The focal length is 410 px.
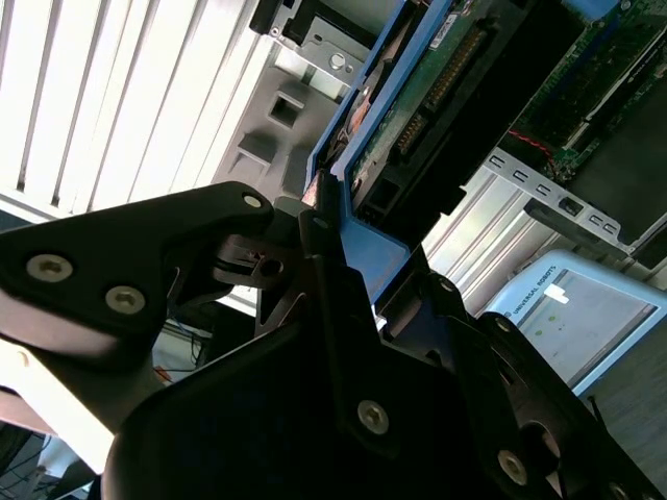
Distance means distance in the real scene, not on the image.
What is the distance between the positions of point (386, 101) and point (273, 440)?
0.123m

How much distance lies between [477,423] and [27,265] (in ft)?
0.267

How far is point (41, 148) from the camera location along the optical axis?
0.461m

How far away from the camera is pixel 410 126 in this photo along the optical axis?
129 mm

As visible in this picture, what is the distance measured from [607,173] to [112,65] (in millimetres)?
511

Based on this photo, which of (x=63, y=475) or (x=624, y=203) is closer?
(x=624, y=203)

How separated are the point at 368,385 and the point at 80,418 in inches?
1.80

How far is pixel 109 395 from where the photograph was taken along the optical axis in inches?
2.55

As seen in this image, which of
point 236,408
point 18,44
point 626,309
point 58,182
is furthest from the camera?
point 626,309

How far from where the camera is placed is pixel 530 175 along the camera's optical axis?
0.966 feet

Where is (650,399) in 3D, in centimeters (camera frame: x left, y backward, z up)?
(-147.5, -189.0, -70.5)

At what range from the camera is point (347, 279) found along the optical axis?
94 millimetres

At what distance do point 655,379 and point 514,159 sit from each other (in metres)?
2.125

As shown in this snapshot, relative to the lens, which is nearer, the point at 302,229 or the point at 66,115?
the point at 302,229

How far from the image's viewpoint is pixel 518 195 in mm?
487

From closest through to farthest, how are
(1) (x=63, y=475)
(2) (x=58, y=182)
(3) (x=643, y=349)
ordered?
(2) (x=58, y=182), (3) (x=643, y=349), (1) (x=63, y=475)

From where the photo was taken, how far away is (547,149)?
29.7 cm

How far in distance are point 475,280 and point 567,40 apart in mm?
469

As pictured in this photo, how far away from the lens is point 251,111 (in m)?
0.434

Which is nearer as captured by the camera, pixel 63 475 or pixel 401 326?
pixel 401 326

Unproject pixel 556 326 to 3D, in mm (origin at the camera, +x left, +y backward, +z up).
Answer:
(-303, -554, -107)

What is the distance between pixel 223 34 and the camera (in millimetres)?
401

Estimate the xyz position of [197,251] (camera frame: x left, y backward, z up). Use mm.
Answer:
(31, -96, -1)
